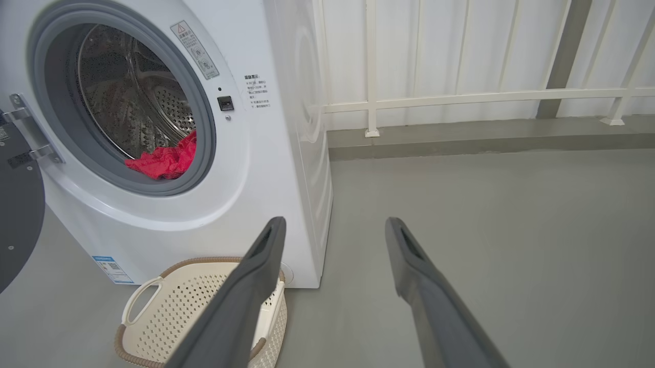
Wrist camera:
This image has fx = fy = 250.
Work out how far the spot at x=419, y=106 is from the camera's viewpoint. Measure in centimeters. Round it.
around 138 cm

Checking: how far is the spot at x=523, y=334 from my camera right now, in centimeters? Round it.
around 50 cm

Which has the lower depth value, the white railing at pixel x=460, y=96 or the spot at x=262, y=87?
the spot at x=262, y=87

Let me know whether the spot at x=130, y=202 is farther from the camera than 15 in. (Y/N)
Y

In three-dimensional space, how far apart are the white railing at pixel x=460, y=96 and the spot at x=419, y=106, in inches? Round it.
around 8 in

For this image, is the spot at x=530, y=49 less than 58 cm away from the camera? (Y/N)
N

